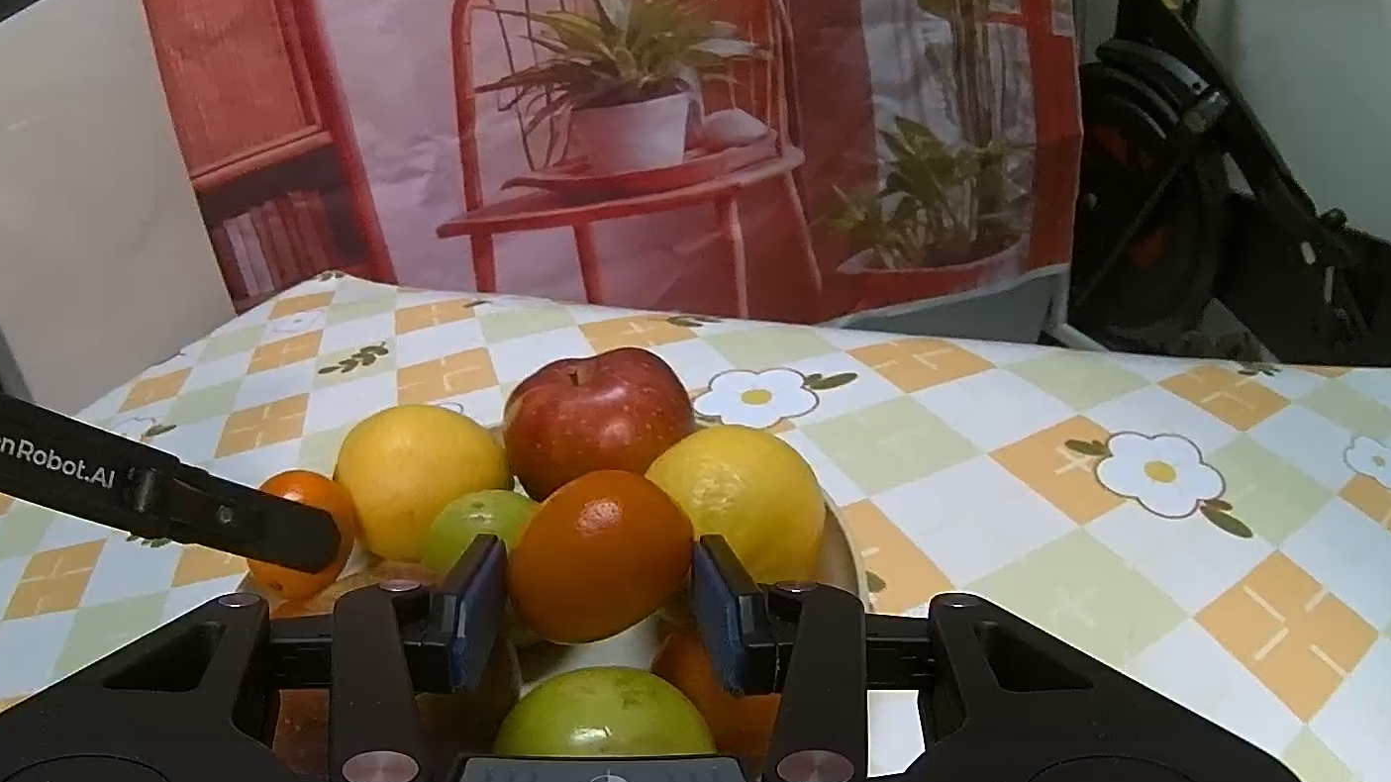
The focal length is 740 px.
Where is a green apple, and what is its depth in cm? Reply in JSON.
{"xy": [498, 512], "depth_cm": 19.8}
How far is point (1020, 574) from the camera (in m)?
0.20
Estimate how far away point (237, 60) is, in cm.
69.8
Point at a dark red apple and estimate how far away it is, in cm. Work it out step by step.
Position in the image: (614, 409)
Endpoints: (504, 441), (687, 394)
Size in pixels = sqrt((687 - 504)**2 + (441 - 394)**2) = 189 px
Real size ~ 6.1 cm
Distance from the camera = focal length * real size / size in pixels = 740 * 6.1 / 189 = 23.9 cm
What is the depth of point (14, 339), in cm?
102.6
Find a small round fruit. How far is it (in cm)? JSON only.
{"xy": [592, 709], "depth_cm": 13.5}
